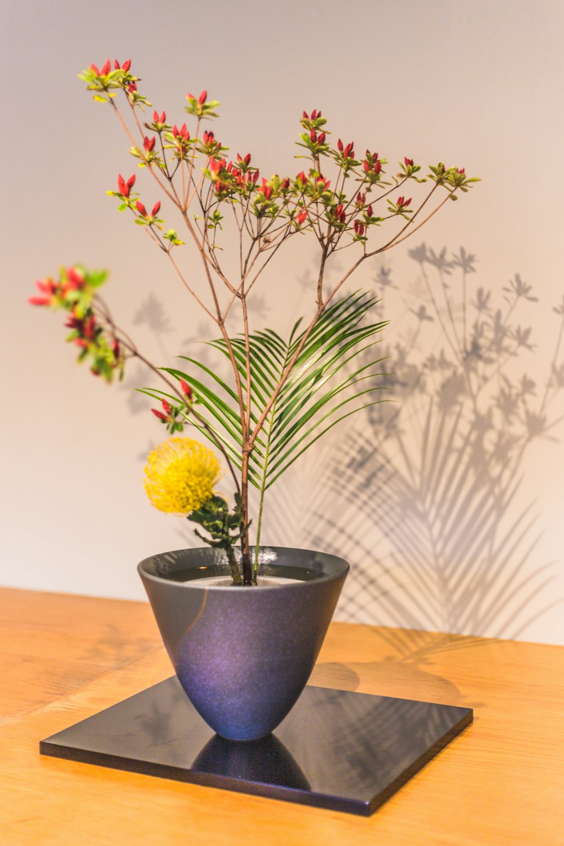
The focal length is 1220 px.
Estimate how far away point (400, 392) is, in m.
1.809
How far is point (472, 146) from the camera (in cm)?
175.0
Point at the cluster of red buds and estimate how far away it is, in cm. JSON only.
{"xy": [82, 318], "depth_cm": 103.0}
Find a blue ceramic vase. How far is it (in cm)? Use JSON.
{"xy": [243, 631], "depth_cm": 120.1}
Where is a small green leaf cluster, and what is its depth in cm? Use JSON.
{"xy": [221, 528], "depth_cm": 122.5}
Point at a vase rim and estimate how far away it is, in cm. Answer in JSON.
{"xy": [292, 585], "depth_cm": 120.1}
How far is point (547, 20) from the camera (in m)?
1.693
